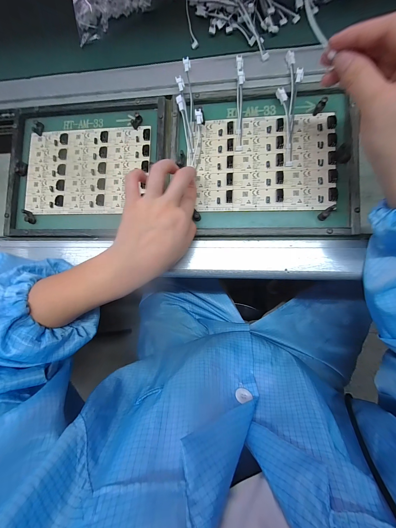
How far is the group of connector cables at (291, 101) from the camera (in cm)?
28.1
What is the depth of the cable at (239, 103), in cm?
28.7
